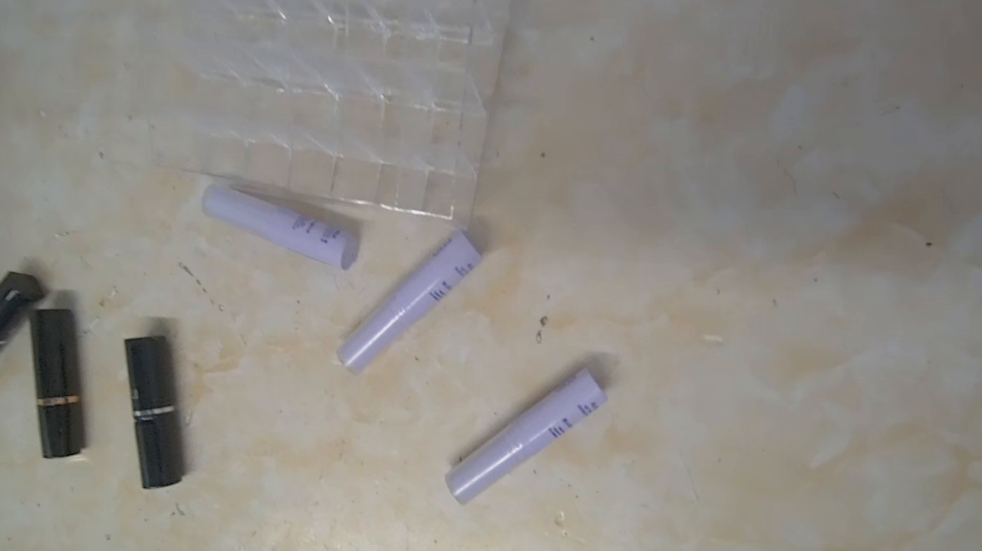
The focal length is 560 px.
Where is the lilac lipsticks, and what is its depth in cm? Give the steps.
Pixel: (526, 435)
Edge pixels: (451, 493), (599, 378)
Apparent size = √((599 - 451)² + (493 - 378)²) = 187 px
Actual size ≈ 8.4 cm
Distance from the camera = focal length · actual size / apparent size = 560 · 8.4 / 187 = 25.2 cm
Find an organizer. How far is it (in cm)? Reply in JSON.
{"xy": [348, 39], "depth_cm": 26.8}
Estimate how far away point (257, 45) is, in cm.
28.0
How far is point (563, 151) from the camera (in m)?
0.25
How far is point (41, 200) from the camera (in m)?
0.32
